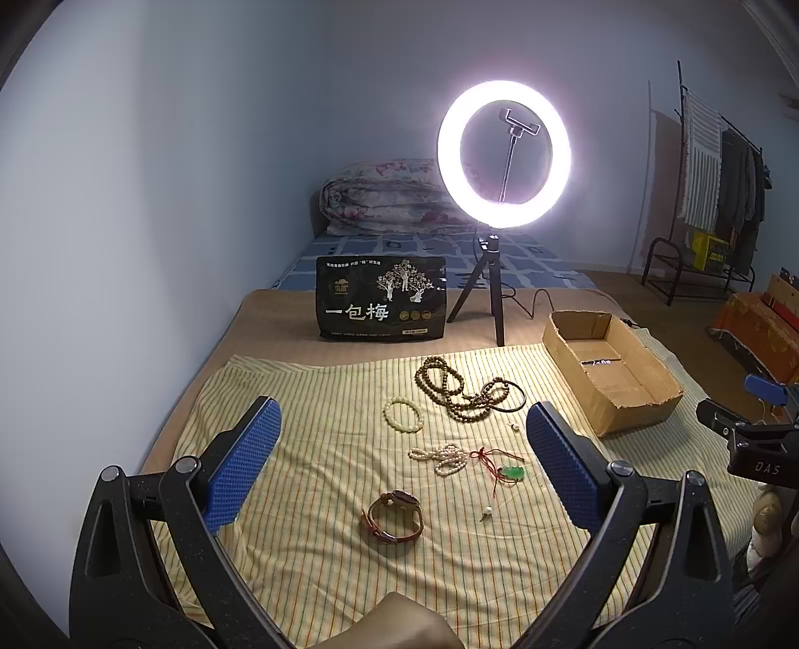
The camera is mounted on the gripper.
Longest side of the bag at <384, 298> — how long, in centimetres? 23.2
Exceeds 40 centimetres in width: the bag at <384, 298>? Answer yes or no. no
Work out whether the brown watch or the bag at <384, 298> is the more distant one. bag
